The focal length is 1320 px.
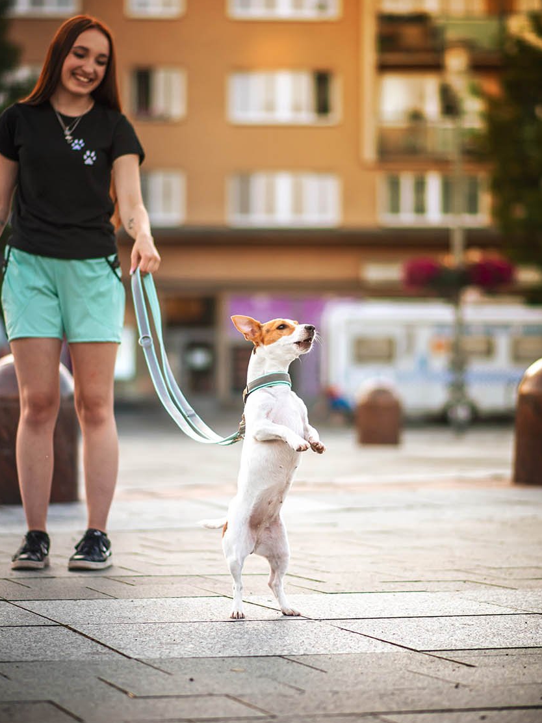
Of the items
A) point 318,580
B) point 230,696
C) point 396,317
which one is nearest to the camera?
point 230,696

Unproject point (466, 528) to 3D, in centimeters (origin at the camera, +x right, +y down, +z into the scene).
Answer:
(114, 97, 768)

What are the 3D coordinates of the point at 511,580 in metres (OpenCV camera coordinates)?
(1.02, 0.93, 5.62)

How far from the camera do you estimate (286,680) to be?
3.67 m

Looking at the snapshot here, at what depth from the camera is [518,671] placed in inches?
150

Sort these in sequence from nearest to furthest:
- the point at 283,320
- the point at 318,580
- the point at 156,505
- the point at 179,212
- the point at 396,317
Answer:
1. the point at 283,320
2. the point at 318,580
3. the point at 156,505
4. the point at 396,317
5. the point at 179,212

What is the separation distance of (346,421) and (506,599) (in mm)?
25599

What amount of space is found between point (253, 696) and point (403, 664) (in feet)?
1.99

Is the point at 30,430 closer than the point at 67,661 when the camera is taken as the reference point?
No

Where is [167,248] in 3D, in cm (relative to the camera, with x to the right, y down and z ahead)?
(-308, -335, 3925)

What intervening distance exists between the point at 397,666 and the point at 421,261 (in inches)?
1075

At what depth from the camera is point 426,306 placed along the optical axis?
31.5 m

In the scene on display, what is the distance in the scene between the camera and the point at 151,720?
324 cm

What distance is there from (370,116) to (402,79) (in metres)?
1.90

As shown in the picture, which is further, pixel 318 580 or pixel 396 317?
pixel 396 317

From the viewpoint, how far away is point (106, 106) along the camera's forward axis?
19.8 ft

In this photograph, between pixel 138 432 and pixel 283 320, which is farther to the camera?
pixel 138 432

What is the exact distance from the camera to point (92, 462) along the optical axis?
5871 mm

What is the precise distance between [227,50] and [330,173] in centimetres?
476

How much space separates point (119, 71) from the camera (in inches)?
1514

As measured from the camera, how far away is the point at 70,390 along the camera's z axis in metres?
8.86

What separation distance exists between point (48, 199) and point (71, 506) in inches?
132

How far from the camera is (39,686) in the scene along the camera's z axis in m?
3.57
